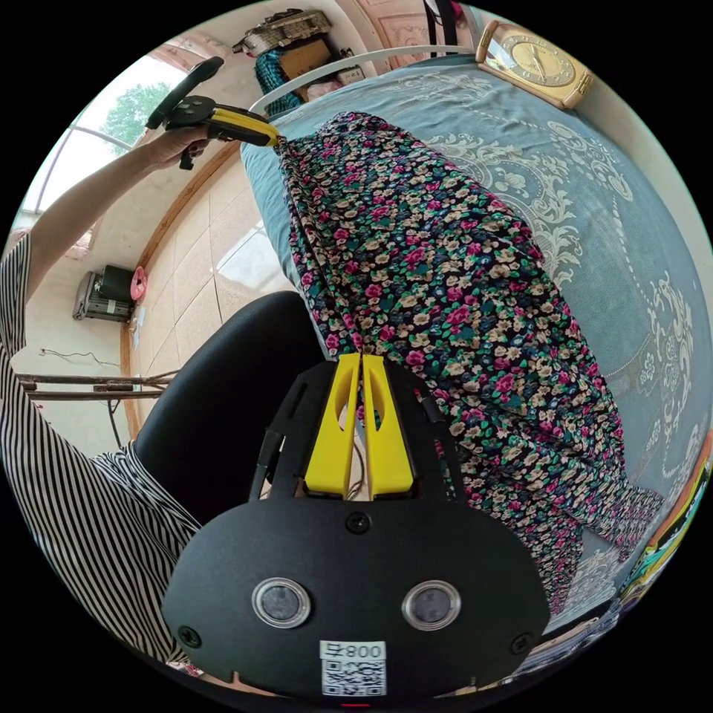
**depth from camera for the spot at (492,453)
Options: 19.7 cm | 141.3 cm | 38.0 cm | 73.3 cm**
19.7 cm

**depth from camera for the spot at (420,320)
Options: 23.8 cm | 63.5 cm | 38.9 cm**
23.8 cm

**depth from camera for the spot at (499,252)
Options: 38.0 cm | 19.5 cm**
19.5 cm

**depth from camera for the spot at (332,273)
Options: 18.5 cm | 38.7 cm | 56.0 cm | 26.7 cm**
26.7 cm

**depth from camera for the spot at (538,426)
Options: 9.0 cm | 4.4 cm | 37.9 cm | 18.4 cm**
18.4 cm

